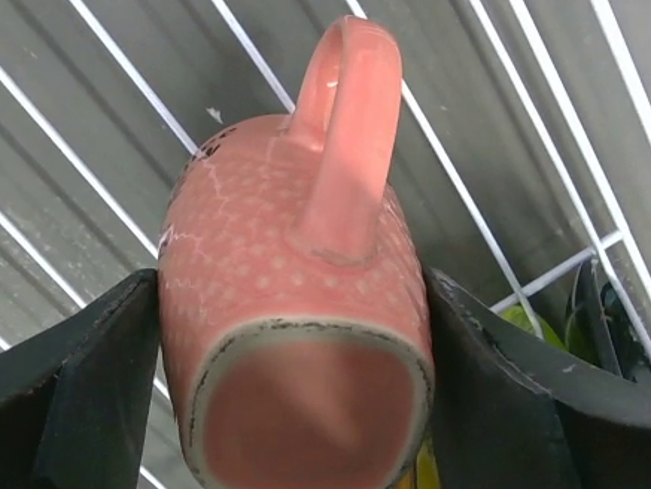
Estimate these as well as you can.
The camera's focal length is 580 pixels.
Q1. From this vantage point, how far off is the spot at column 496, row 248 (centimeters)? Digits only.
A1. 22

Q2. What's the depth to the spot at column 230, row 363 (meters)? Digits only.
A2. 0.09

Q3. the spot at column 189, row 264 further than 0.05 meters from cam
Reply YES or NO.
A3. YES

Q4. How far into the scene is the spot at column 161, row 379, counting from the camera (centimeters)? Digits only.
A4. 22

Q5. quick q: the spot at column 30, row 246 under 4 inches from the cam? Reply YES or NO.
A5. NO

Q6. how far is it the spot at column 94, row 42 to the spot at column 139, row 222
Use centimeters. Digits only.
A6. 6

